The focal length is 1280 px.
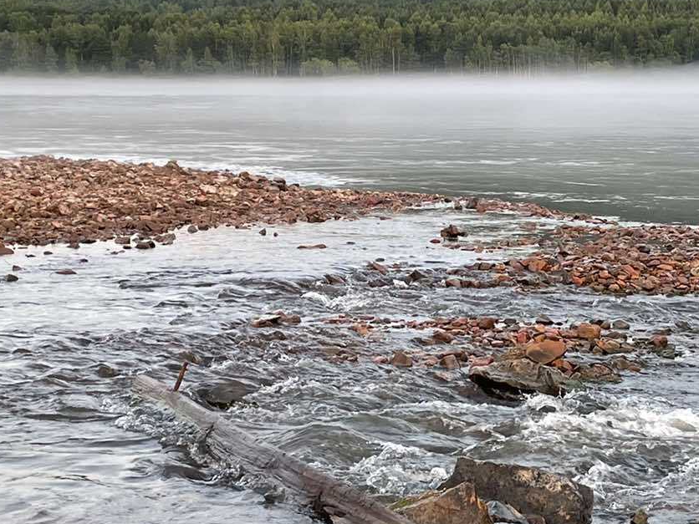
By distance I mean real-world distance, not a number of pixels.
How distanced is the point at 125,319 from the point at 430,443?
7439 millimetres

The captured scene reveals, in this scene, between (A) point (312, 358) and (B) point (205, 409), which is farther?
(A) point (312, 358)

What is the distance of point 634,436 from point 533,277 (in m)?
9.84

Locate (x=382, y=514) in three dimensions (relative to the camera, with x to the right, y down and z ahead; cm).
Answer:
(25, 193, 983)

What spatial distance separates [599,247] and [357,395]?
12545 millimetres

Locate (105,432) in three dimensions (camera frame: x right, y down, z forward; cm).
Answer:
(-251, 176, 1348)

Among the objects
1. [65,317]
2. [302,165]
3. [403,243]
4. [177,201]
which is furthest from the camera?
[302,165]

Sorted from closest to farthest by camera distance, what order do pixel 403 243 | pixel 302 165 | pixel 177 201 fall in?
pixel 403 243, pixel 177 201, pixel 302 165

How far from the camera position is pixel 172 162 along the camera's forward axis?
4349 cm

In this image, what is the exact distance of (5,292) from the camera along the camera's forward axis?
2146 centimetres

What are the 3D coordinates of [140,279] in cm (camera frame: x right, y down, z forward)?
(-370, 31, 2313)

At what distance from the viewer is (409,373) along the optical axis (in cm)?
1607

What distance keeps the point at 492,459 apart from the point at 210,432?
2.85 meters

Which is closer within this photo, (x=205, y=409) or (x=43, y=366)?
(x=205, y=409)

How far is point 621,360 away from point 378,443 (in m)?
4.74

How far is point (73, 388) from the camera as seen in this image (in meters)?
15.3

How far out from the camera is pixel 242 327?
18.9 m

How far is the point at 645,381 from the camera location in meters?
15.7

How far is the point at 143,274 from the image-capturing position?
23.7 metres

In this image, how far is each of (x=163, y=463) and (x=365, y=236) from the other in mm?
17512

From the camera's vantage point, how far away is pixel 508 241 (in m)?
28.5

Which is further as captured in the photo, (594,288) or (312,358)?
(594,288)

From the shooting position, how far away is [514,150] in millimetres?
62459
